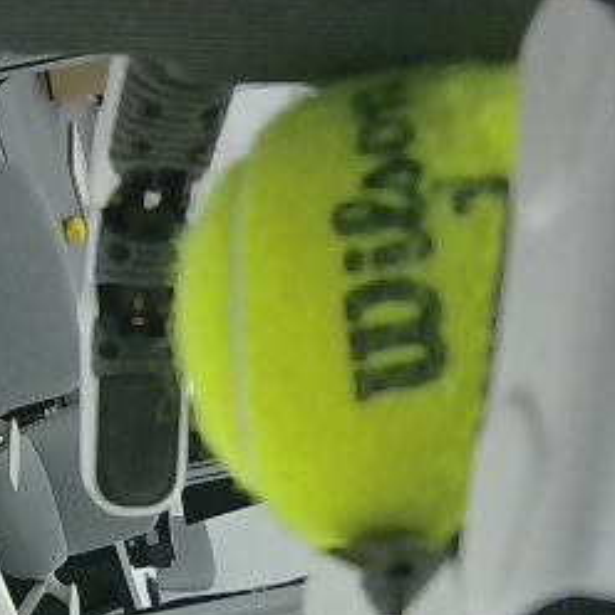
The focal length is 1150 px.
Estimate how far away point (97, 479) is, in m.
0.210
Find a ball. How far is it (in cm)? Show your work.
Location: (363, 308)
Opposite edges: (306, 542), (361, 77)
Span in the image = sqrt((361 - 306)^2 + (542 - 77)^2) = 468 px
True span ≈ 4.6 cm
Distance = focal length * true span / span in the image = 1150 * 4.6 / 468 = 11.3 cm
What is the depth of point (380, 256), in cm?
10.6
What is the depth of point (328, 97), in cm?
10.9
